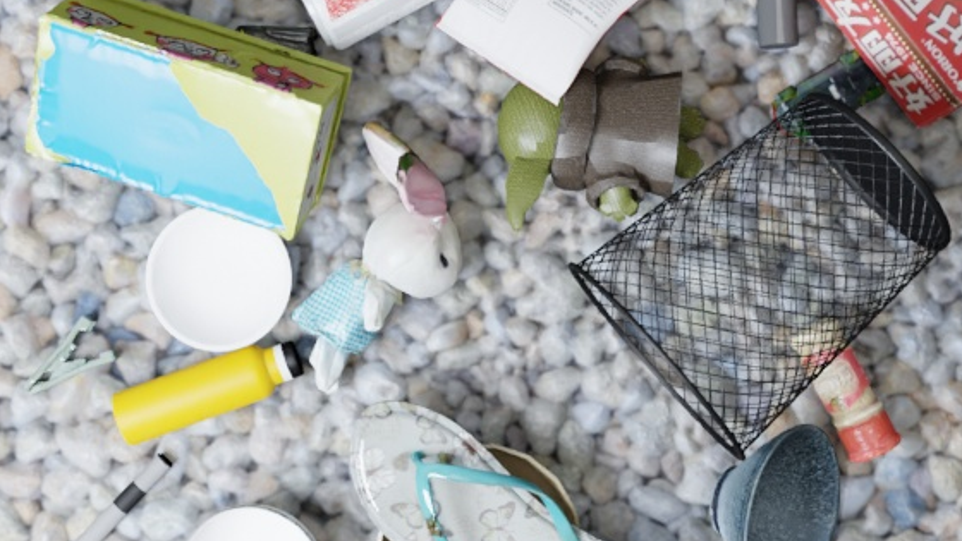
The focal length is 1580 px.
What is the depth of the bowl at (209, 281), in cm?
120.6
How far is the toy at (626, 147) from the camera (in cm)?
117.3
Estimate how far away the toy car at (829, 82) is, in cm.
118.7
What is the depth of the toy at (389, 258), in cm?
117.8
